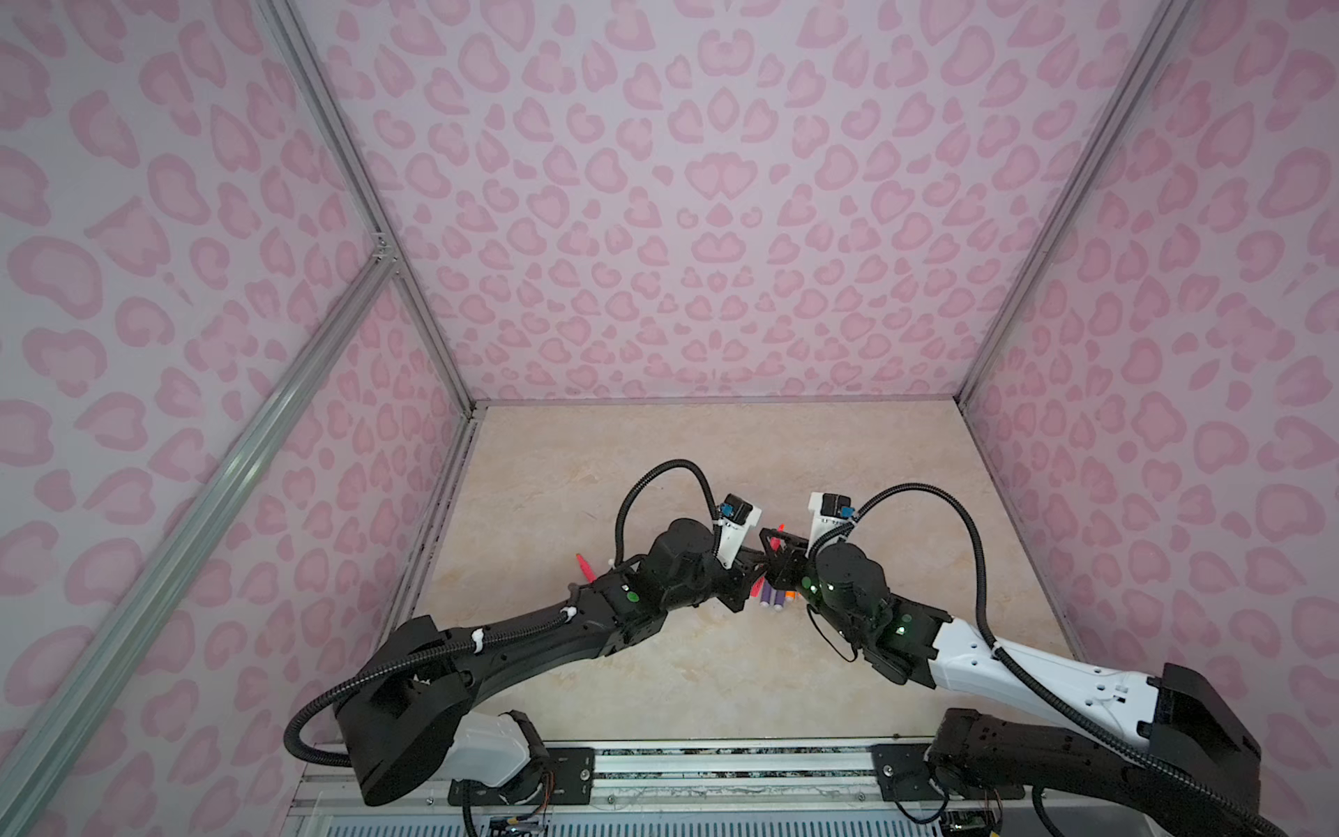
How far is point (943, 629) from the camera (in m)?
0.567
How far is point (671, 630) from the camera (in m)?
0.891
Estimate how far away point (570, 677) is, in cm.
84.4
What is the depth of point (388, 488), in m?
0.982
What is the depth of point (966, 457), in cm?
113.2
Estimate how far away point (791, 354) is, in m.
1.176
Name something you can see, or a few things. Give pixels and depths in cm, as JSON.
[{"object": "diagonal aluminium frame bar", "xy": [372, 281], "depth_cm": 87.1}, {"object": "aluminium base rail", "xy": [616, 777], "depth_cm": 76.0}]
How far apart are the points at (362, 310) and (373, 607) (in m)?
0.517
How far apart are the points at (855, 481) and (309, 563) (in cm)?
96.9
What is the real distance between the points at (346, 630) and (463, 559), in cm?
20.8
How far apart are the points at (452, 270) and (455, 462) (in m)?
0.414
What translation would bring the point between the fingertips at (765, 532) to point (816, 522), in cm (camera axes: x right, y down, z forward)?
5.6, -2.9, -8.9
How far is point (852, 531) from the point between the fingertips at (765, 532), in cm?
14.8
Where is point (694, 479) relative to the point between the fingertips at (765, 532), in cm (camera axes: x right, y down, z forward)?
-10.9, -8.9, -13.7
